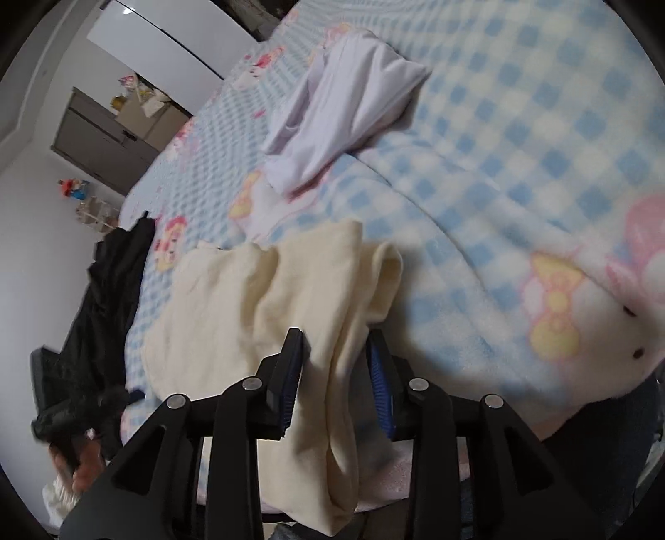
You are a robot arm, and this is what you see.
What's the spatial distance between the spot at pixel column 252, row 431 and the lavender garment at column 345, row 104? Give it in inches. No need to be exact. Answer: 10
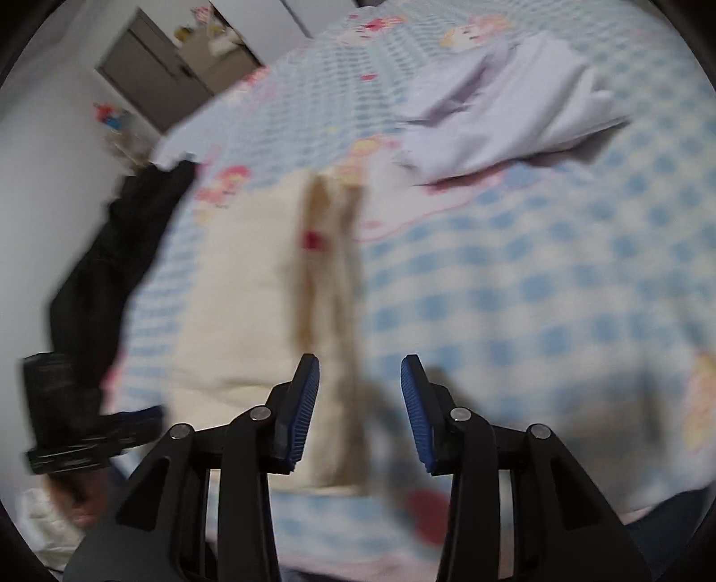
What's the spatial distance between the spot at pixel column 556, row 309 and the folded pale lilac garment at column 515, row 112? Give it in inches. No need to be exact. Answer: 6
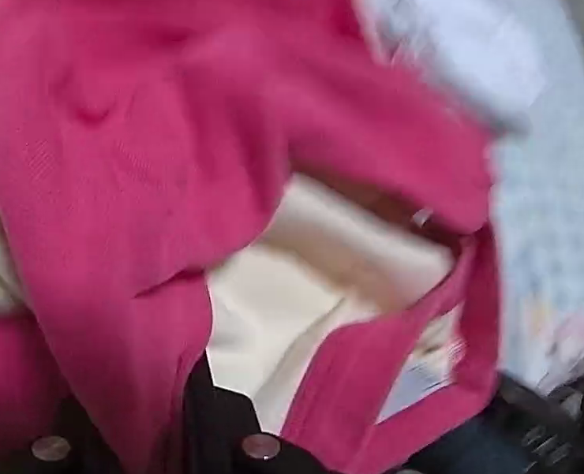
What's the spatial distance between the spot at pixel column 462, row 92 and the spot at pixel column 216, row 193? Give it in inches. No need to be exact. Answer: 12
